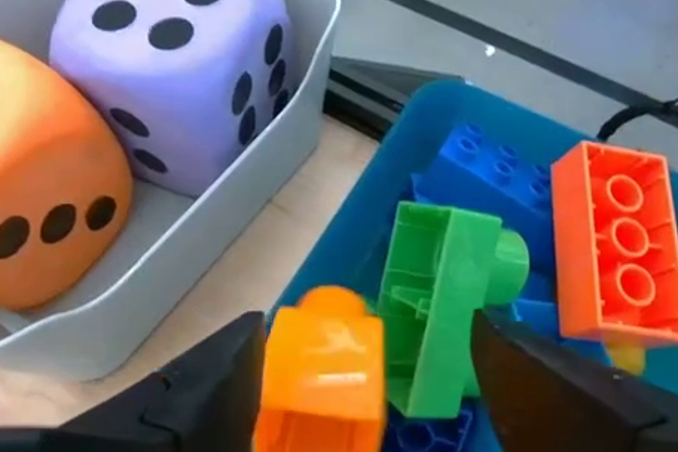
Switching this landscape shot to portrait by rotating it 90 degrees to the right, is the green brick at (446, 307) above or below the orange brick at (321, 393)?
Below.
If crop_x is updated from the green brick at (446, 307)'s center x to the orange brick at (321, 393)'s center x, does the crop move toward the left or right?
Left.
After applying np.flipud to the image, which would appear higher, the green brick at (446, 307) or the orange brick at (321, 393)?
The orange brick.
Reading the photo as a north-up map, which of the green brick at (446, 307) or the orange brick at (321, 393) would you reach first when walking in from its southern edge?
The orange brick.
